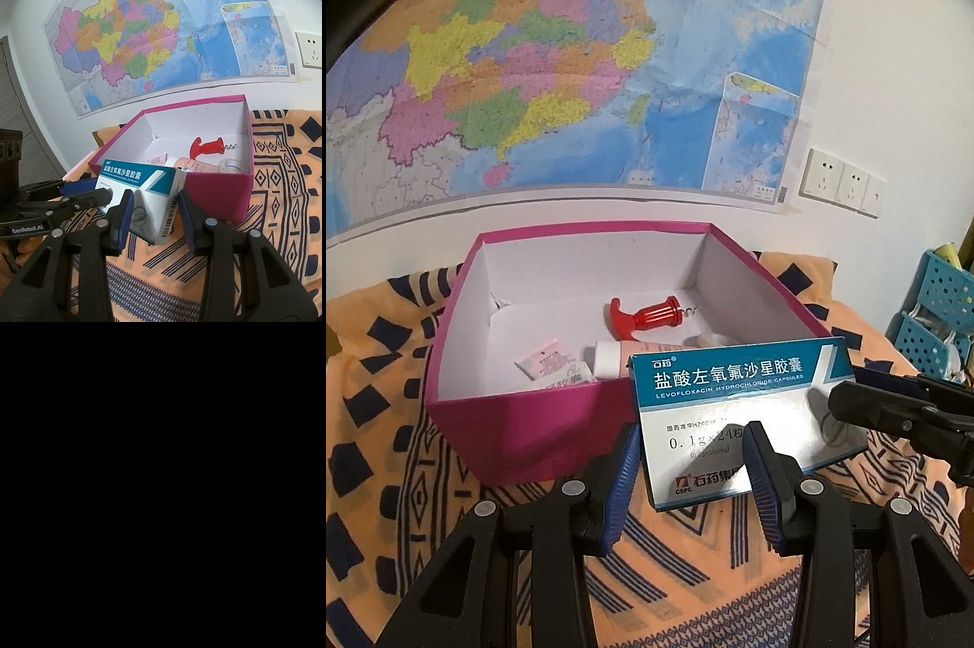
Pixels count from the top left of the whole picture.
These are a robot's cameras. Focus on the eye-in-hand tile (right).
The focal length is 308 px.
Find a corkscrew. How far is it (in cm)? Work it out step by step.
Pixel: (648, 314)
Opposite edges: (606, 320), (683, 316)
Apparent span = sqrt((683 - 606)^2 + (320 - 316)^2) = 77 px
Physical span: about 8.9 cm
Depth = focal length * physical span / apparent span = 308 * 8.9 / 77 = 35.6 cm
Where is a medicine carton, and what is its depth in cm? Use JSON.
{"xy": [740, 408], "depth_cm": 12.9}
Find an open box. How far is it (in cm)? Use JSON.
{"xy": [532, 429], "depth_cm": 15.7}
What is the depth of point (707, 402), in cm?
12.5
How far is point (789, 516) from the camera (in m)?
0.07
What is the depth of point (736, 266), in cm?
34.3
